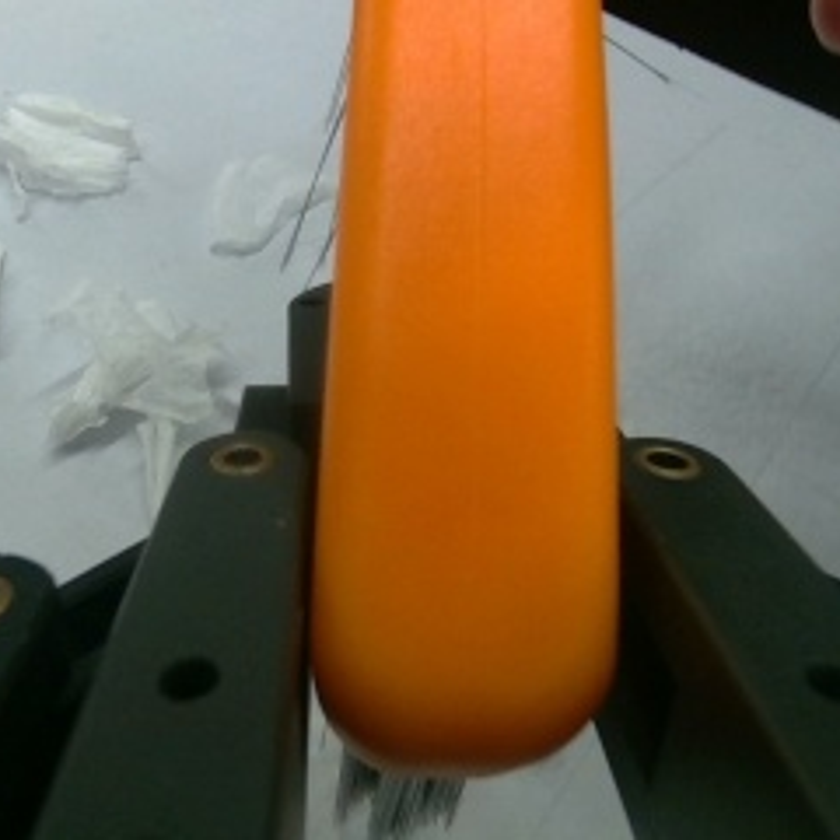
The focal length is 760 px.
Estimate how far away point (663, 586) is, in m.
0.067
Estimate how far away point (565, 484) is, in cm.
6.8
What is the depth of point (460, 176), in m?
0.076
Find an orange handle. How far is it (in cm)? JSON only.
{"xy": [467, 544], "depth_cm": 6.7}
